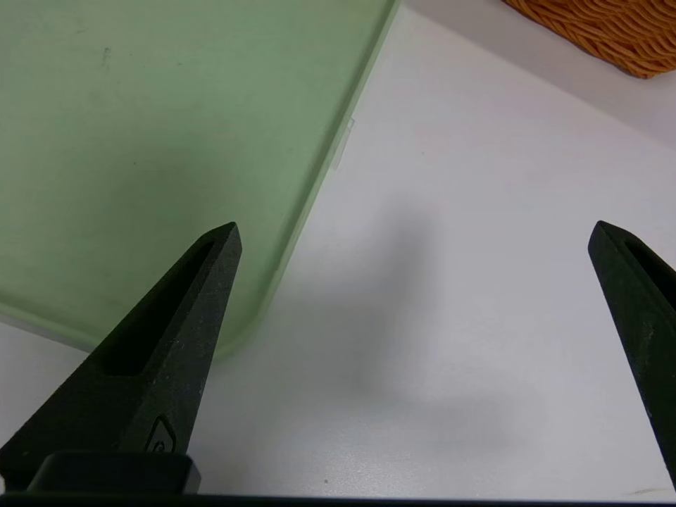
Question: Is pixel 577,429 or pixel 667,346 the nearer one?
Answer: pixel 667,346

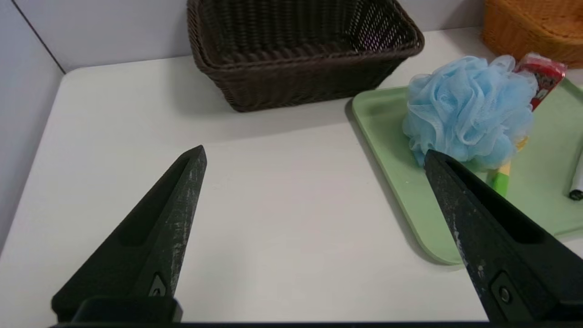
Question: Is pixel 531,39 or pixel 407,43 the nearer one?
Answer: pixel 407,43

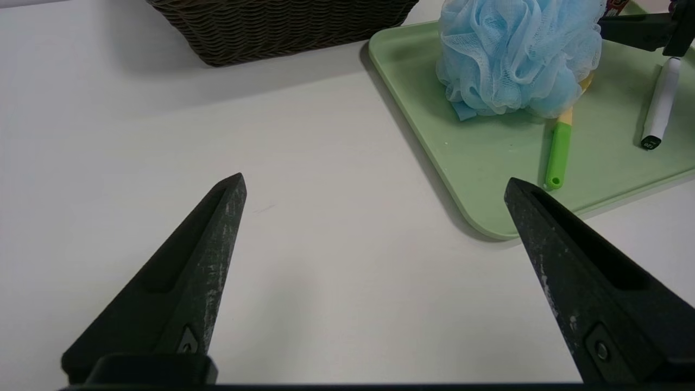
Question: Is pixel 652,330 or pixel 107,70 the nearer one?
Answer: pixel 652,330

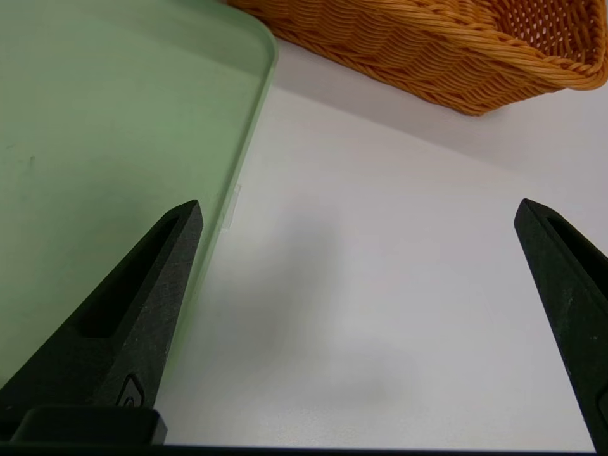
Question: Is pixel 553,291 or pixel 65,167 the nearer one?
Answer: pixel 553,291

